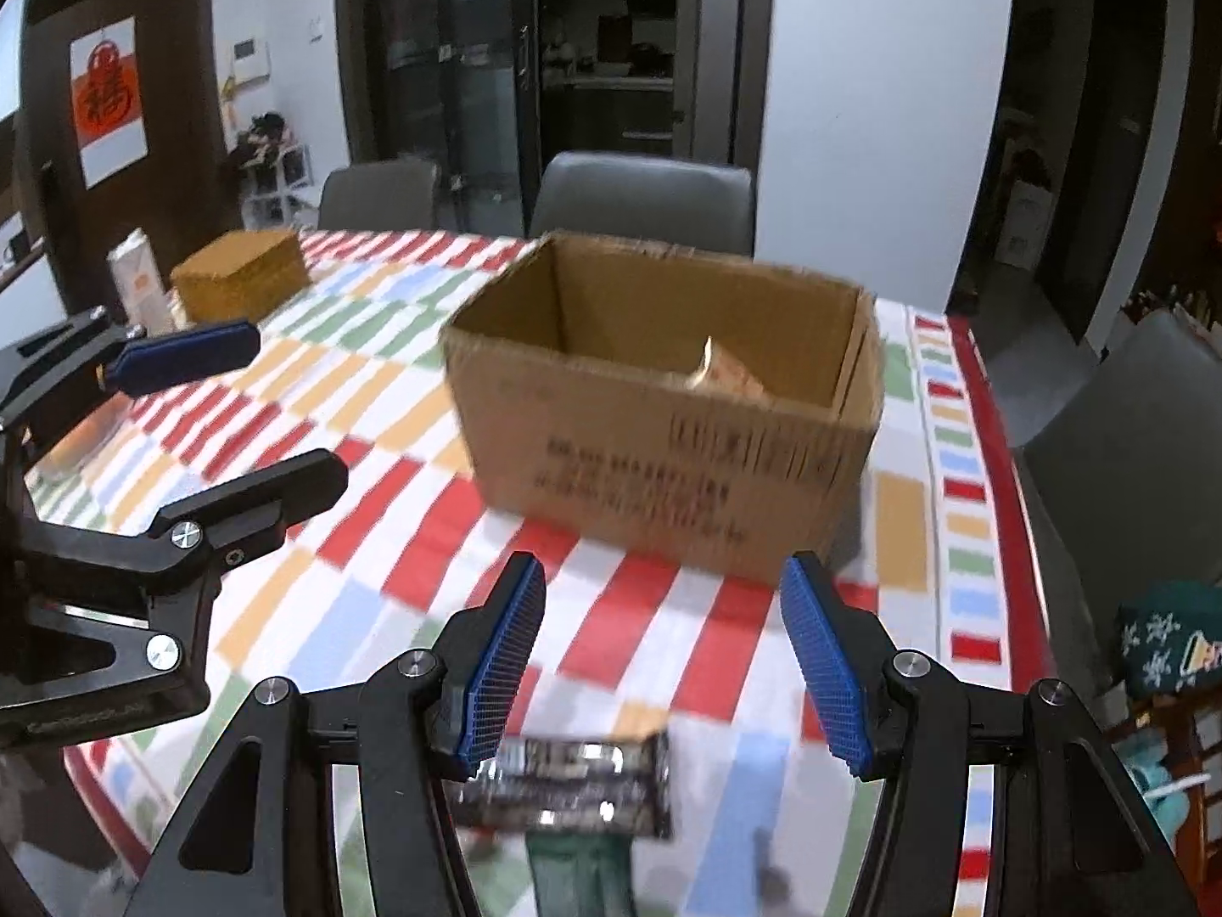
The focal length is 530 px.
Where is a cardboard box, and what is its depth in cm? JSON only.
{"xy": [558, 416], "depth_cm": 27.1}
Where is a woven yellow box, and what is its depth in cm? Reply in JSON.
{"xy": [242, 274], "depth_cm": 53.4}
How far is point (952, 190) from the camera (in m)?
1.124
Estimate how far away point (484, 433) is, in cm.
30.4
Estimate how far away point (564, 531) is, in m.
0.350
